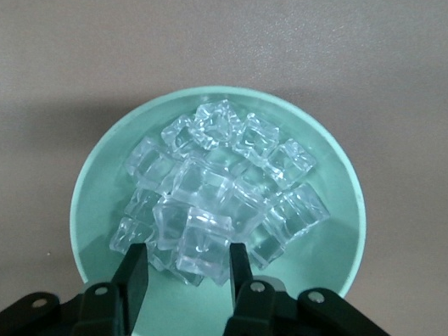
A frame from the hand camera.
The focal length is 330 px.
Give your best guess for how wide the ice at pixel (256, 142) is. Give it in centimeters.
1.9 centimeters
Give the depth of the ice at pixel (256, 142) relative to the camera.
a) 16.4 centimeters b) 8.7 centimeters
a
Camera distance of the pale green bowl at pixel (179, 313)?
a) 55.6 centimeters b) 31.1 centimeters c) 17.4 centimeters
c
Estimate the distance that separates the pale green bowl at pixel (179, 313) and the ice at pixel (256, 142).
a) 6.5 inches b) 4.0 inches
b
